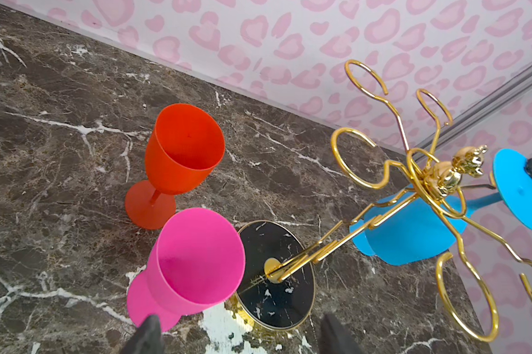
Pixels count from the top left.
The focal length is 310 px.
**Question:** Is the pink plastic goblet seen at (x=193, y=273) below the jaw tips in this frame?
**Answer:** no

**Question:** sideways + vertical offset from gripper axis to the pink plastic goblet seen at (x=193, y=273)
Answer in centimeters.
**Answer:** left by 4.8 cm; down by 18.0 cm

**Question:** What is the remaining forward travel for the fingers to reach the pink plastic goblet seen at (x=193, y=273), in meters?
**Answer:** 0.196 m

